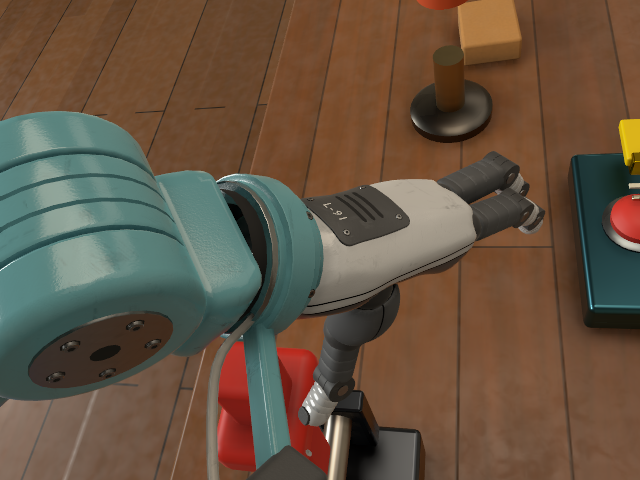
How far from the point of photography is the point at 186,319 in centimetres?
18.1

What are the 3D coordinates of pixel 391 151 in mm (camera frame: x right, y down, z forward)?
(132, -163, 1105)

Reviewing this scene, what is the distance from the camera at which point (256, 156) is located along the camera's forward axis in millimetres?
1173

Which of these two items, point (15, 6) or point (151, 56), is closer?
point (151, 56)

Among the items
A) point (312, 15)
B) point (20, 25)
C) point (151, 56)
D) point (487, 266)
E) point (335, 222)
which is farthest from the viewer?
point (20, 25)

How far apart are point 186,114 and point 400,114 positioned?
1557mm

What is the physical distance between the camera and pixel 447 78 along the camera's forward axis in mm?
1025

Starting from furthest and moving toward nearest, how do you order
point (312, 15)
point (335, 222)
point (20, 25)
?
point (20, 25) > point (312, 15) > point (335, 222)

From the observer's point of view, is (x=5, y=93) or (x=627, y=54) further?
(x=5, y=93)

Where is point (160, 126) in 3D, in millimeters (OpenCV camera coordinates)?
(-667, -474, 2499)

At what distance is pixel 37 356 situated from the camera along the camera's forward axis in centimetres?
15.6

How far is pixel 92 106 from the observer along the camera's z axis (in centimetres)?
267.7

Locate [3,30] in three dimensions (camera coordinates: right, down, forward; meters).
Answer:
(-1.708, -1.130, 3.226)

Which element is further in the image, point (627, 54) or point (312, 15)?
point (312, 15)

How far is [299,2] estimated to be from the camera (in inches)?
56.37

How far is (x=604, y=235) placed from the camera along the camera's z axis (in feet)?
2.789

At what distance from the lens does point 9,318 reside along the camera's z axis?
0.475 ft

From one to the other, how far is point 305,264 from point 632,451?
2.309ft

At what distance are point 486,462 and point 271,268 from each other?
2.179 feet

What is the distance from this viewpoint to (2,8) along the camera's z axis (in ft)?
11.045

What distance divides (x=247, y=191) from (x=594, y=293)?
2.327 feet

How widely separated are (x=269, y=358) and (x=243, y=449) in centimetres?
18.6

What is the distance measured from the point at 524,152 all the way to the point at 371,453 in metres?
0.595
